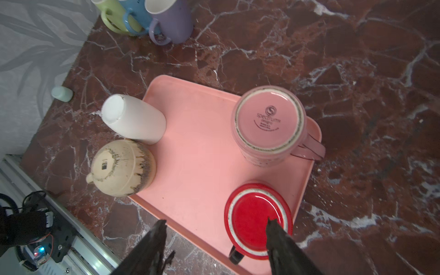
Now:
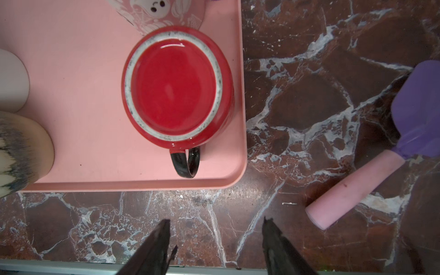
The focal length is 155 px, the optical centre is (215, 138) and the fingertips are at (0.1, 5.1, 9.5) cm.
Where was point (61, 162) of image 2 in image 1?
[153, 188]
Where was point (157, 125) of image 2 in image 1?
[238, 233]
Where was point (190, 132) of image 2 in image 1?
[256, 252]
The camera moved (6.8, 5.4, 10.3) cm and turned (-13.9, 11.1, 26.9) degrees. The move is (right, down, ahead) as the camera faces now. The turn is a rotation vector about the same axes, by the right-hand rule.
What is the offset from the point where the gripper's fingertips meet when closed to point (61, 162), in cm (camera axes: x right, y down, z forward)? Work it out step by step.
In image 1: (153, 188)
Lens distortion: small
Without the rotation = (153, 188) rotated by (13.9, -11.1, -26.9) degrees = (144, 182)
Parallax in x = 144 - 61 = 83 px
Pixels from centre = 144 - 215 = -71 px
Depth = (focal length × move right - pixels from centre × move ahead) / parallax = (155 × 6.8 - (-71) × 10.3) / 83 = (1054 - (-731.3)) / 83 = 1785.3 / 83 = 21.5 cm
Right of the camera ≈ -21.4 cm
Down from the camera ≈ 3.1 cm
From the fingertips = (right, down, depth) - fingertips = (-21.4, 3.1, 21.5) - (0.1, 5.1, 9.5) = (-21.5, -2.0, 12.0) cm
Between the fingers? no
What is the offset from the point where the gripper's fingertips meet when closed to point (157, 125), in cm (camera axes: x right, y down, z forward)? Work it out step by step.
In image 1: (238, 233)
Lens distortion: small
Without the rotation = (238, 233) rotated by (13.9, -11.1, -26.9) degrees = (235, 175)
Parallax in x = 235 - 157 = 78 px
Pixels from centre = 235 - 215 = 20 px
Depth = (focal length × move right - pixels from centre × move ahead) / parallax = (155 × 6.8 - 20 × 10.3) / 78 = (1054 - 206) / 78 = 848 / 78 = 10.9 cm
Right of the camera = (x - centre x) × depth / focal length = (157 - 215) × 10.9 / 155 = -4.1 cm
Down from the camera = (y - centre y) × depth / focal length = (125 - 138) × 10.9 / 155 = -0.9 cm
From the fingertips = (right, down, depth) - fingertips = (-4.1, -0.9, 10.9) - (0.1, 5.1, 9.5) = (-4.2, -6.0, 1.4) cm
Between the fingers? no
